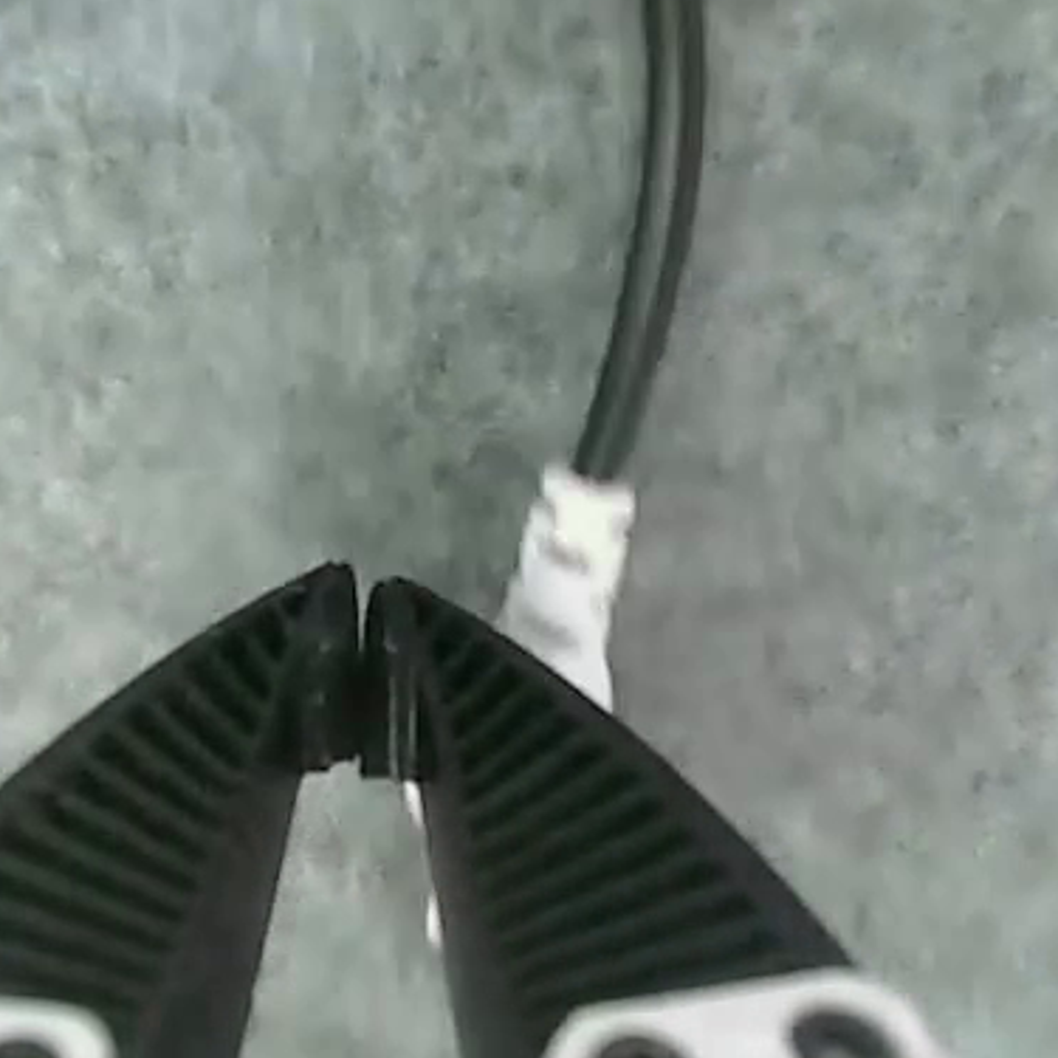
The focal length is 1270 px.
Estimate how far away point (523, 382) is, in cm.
12.0
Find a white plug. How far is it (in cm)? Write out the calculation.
Pixel: (579, 526)
Edge pixels: (511, 579), (615, 591)
Size in the image = √((615 − 511)² + (591 − 579)²) = 105 px
Actual size ≈ 1.0 cm
Depth = focal length × actual size ÷ size in the image = 1270 × 1.0 ÷ 105 = 12.1 cm
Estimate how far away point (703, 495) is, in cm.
12.4
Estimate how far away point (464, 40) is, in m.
0.109
